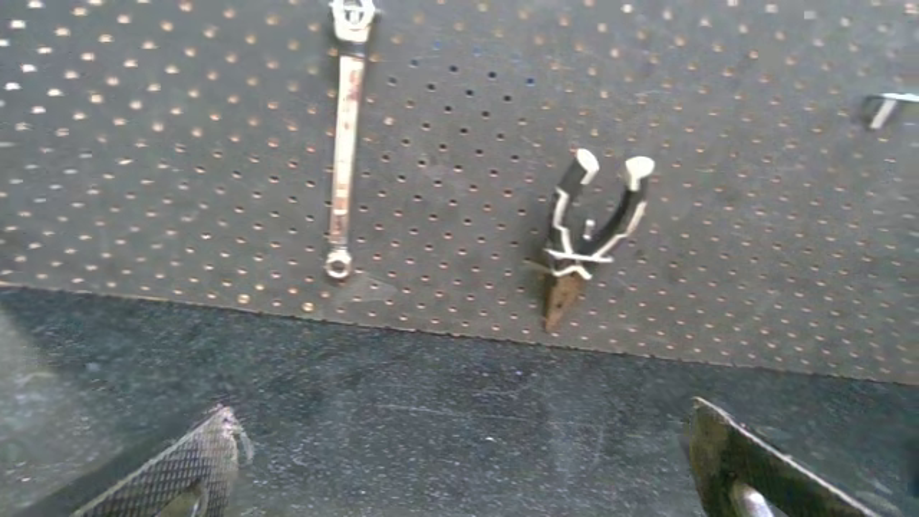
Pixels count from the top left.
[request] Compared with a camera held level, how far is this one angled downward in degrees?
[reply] 35 deg
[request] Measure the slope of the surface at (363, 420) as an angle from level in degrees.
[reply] 0 deg
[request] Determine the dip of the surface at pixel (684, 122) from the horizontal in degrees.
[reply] 83 deg
